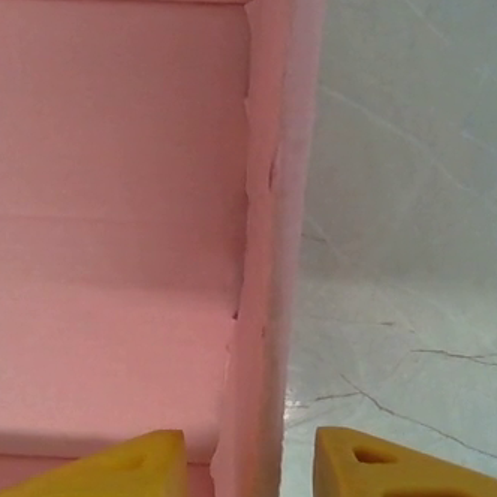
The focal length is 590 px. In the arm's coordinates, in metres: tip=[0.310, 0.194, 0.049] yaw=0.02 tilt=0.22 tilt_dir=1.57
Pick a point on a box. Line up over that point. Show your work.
Box: pixel (42, 84)
Spot straight below the gripper: (249, 461)
Error right in the image ≈ -0.040 m
Error up in the image ≈ 0.059 m
Image right, in the arm's axes = (cos(yaw), sin(yaw)) = (cos(0.02), sin(0.02)) = (1.000, 0.020)
Image up, in the arm's axes = (-sin(yaw), cos(yaw)) = (-0.020, 1.000)
Move = error right × image right + error up × image up = -0.040 × (1.000, 0.020) + 0.059 × (-0.020, 1.000) = (-0.041, 0.058) m
Goal = tip + move = (0.310, 0.194) + (-0.041, 0.058) = (0.269, 0.252) m
Distance to move = √((-0.041)² + 0.058²) = 0.071 m
Lined up already (within 0.02 m)? 0.071 ≥ 0.02, so no
